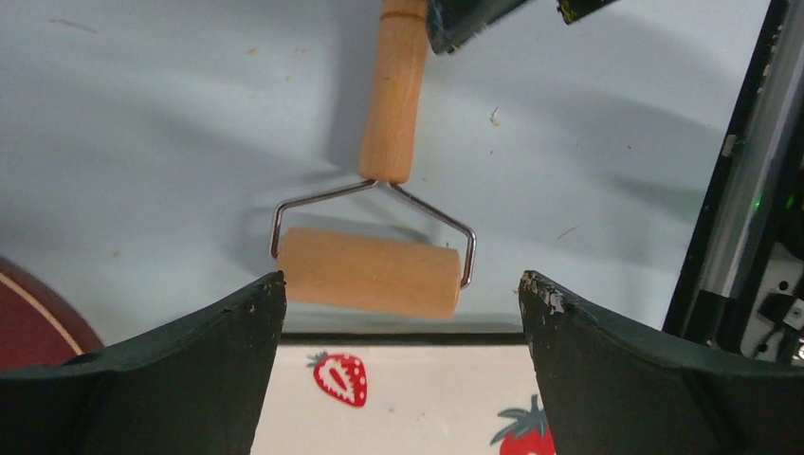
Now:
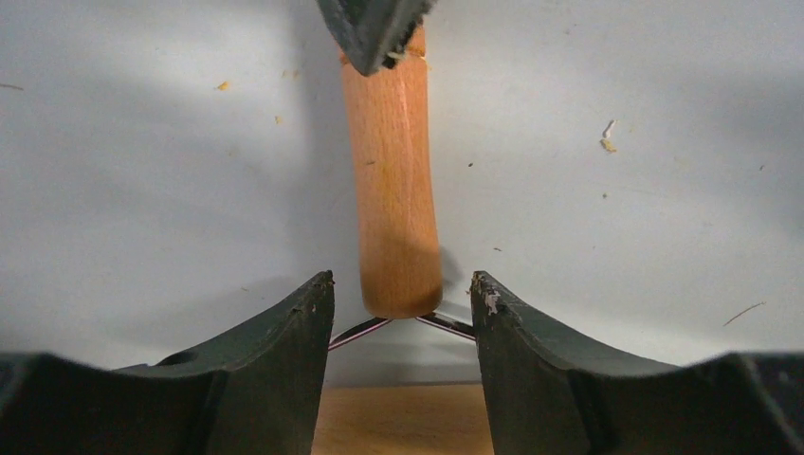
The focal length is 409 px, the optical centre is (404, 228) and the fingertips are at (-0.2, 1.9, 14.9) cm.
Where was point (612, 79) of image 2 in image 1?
[498, 87]
